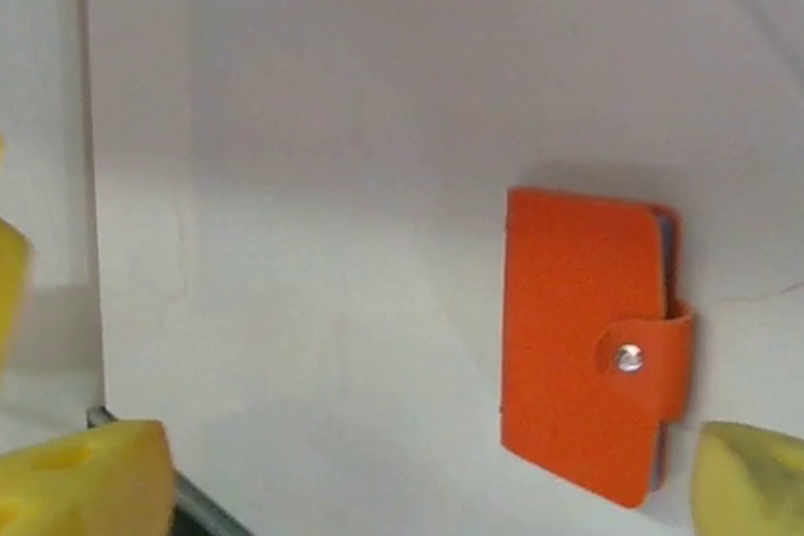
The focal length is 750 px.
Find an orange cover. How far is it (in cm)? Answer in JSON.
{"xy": [591, 269], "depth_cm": 25.8}
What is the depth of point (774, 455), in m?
0.080
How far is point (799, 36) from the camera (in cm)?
21.6
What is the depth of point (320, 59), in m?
0.405
